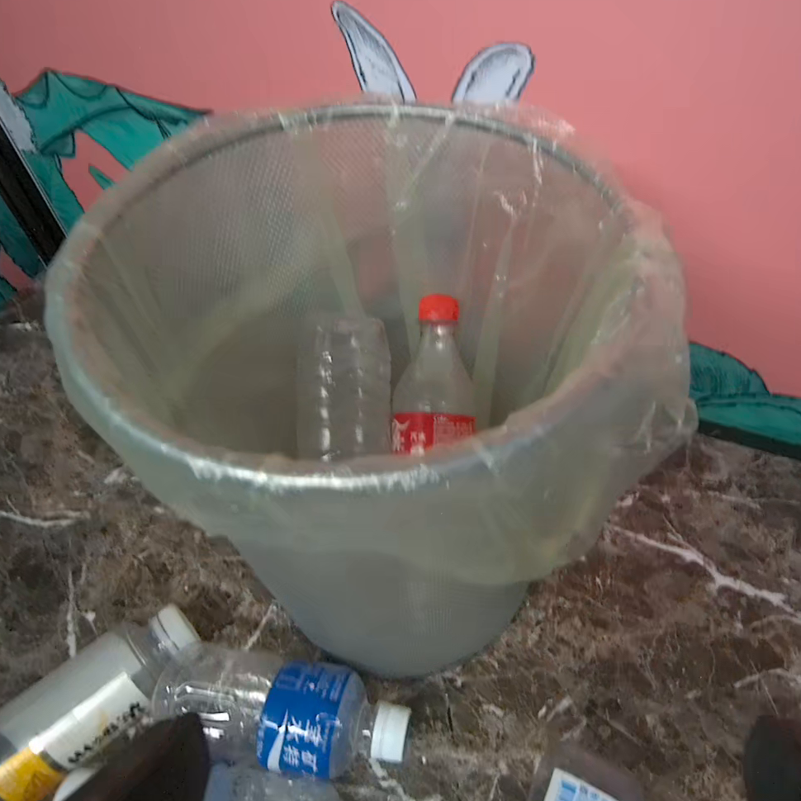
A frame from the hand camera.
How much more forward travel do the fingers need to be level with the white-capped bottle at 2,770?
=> 6.0 inches
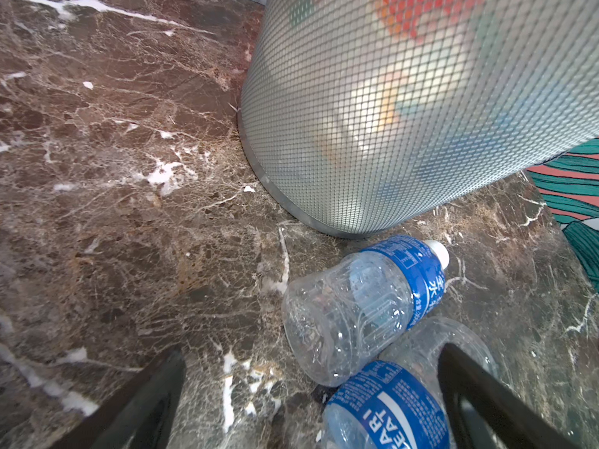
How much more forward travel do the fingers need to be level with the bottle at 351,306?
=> 2.2 inches
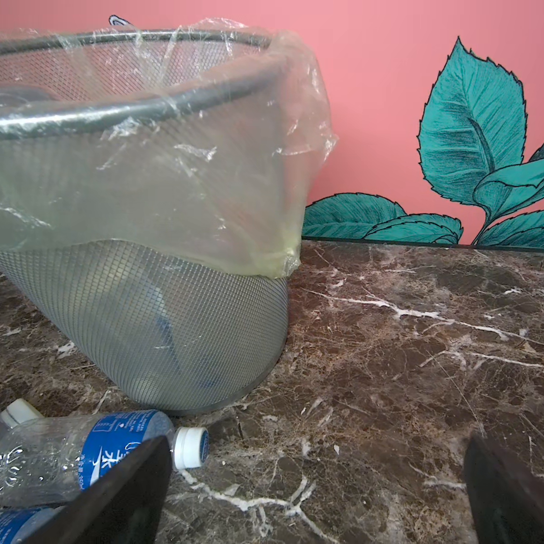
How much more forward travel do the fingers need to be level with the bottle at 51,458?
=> 3.9 inches
